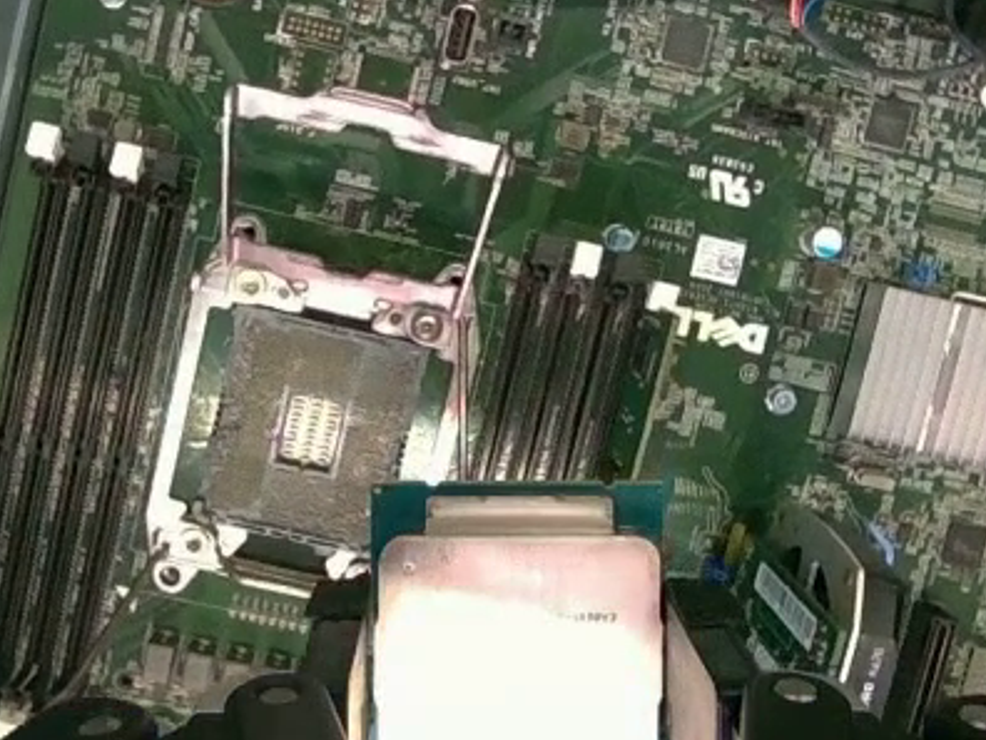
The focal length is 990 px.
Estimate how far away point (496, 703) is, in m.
0.142
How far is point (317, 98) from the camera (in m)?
0.241
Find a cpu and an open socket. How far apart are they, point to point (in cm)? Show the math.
Cpu: at (516, 678), depth ~ 14.2 cm
Open socket: at (312, 437), depth ~ 26.1 cm
Difference in the image plane ~ 4.9 cm
Depth difference = 26.1 - 14.2 = 11.9 cm
Total distance = sqrt(difference in the image plane**2 + depth difference**2) = sqrt(4.9**2 + 11.9**2) = 12.9 cm
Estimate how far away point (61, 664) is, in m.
0.263
